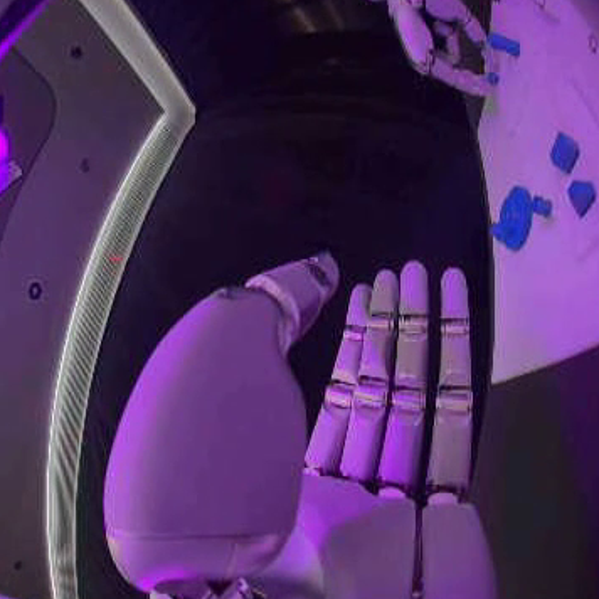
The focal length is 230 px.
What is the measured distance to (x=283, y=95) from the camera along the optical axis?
116.1cm

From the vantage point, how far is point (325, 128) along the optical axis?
3.140 feet

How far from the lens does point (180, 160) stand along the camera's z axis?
1364 mm

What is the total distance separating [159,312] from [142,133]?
111.5cm

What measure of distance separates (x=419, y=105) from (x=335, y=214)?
60.3 cm

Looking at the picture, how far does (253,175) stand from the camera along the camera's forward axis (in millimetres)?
1024

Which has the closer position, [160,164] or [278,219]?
[278,219]

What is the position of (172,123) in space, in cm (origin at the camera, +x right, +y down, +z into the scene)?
(-92.8, -109.3, 140.5)

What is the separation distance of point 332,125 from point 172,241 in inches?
36.40

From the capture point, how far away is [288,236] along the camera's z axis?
854 mm

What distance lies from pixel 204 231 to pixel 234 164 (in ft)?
1.088

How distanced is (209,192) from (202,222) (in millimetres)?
155

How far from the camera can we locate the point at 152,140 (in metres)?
1.318

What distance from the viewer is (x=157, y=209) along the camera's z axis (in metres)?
1.293

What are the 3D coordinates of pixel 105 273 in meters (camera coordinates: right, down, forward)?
(-1.272, -0.187, 1.187)

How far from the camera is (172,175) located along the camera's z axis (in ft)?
4.411

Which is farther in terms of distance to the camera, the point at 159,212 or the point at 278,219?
the point at 159,212

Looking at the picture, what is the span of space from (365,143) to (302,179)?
0.286 m

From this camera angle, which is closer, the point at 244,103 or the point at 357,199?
the point at 357,199

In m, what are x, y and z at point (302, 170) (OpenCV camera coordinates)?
(0.012, -0.438, 0.926)

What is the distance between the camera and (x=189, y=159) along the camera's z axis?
4.336 ft
